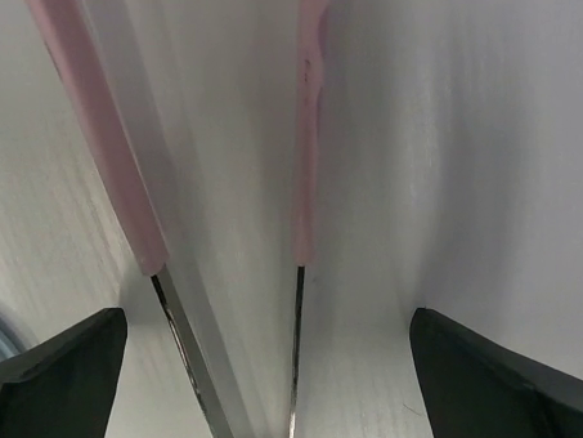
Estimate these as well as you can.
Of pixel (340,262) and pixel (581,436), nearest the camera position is pixel (581,436).
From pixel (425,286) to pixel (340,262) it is 2.6cm.
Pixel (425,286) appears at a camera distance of 14.7cm.
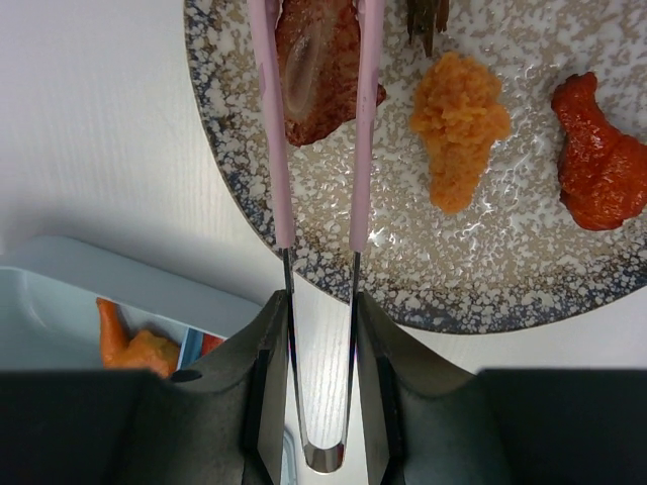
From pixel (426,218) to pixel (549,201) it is 6.2cm.
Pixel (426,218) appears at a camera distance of 21.1cm.
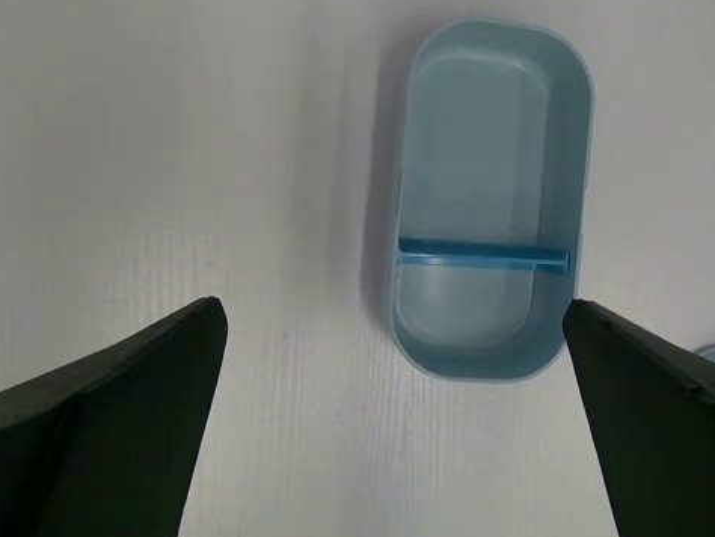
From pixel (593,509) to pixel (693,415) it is 31.8cm.
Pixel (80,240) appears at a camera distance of 31.7cm.
